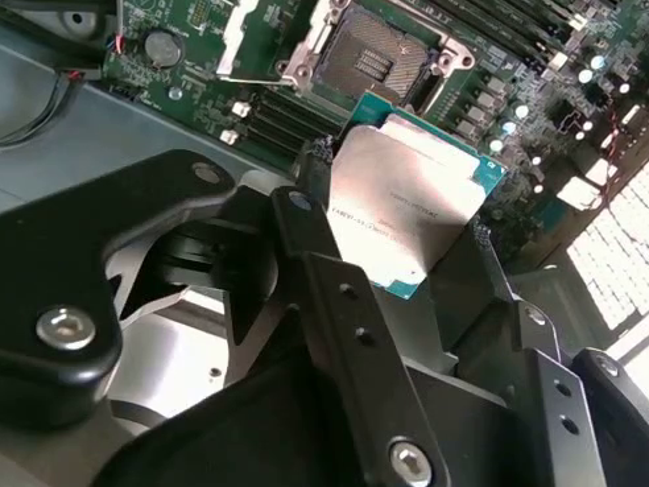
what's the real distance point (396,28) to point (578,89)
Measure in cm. 11.9cm
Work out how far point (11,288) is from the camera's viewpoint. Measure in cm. 6.7cm
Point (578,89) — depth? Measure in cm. 30.9cm
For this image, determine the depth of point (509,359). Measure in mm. 104mm
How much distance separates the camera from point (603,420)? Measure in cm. 10.1cm
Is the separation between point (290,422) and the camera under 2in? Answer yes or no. No
